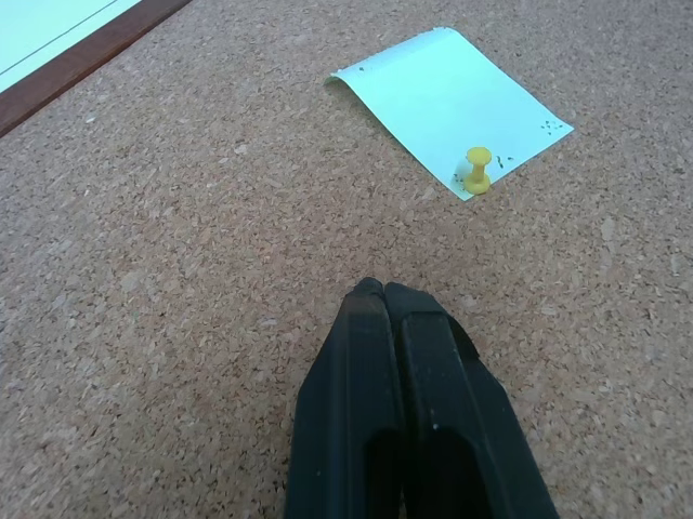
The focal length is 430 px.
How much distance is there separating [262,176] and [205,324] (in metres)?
0.050

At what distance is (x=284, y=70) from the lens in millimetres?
159

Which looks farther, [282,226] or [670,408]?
[282,226]

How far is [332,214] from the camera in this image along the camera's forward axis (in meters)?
0.122

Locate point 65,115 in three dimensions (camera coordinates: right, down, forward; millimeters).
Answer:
(-99, -54, 150)

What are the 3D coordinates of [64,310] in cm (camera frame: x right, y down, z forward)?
(-7.2, 1.2, 10.9)

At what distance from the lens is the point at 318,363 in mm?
77

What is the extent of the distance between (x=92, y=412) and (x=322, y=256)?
0.065 meters

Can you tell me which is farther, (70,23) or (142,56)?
(70,23)

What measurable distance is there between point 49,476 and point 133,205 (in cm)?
7.3

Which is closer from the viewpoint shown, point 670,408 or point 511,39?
point 670,408

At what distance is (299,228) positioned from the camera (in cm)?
12.0

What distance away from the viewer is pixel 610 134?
13.7 cm

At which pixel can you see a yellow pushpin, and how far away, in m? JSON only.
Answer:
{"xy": [475, 170], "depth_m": 0.121}

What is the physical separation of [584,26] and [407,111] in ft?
0.305

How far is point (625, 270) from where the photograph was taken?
110 mm

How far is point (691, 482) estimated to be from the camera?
84mm

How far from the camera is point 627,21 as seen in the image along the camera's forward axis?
17.1cm
